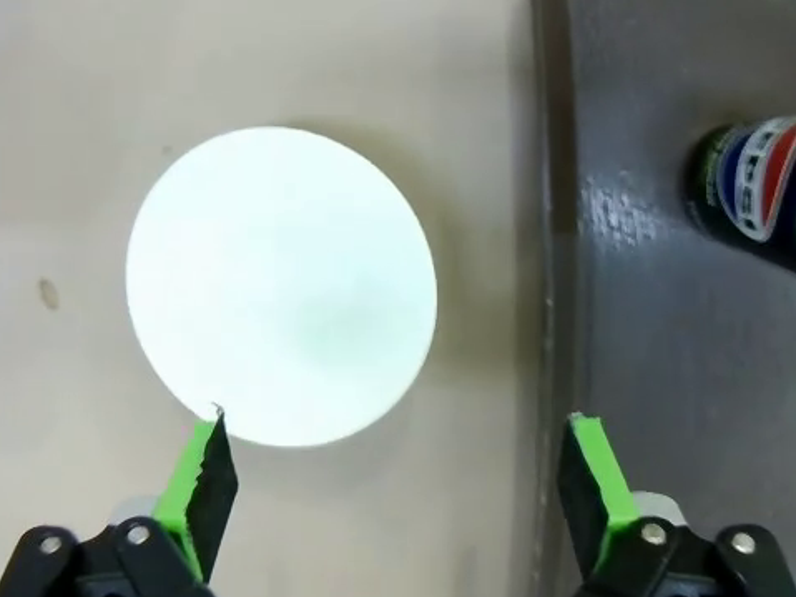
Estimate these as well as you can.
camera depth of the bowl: 20.7 centimetres
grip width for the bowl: 11.5 centimetres
